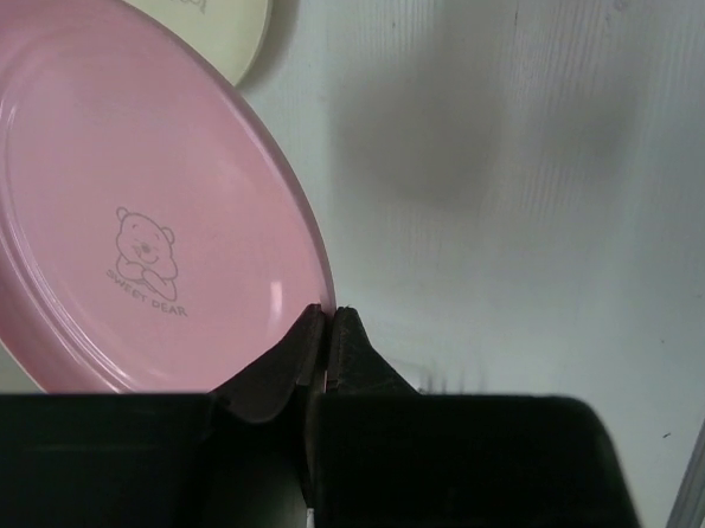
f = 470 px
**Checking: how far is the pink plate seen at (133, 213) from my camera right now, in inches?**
6.9

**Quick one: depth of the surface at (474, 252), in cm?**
35.1

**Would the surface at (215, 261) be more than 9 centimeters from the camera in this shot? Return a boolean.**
True

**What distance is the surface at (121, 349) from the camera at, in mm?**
211

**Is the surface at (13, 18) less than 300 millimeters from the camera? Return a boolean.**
True

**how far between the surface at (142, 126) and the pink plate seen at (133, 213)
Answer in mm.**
38

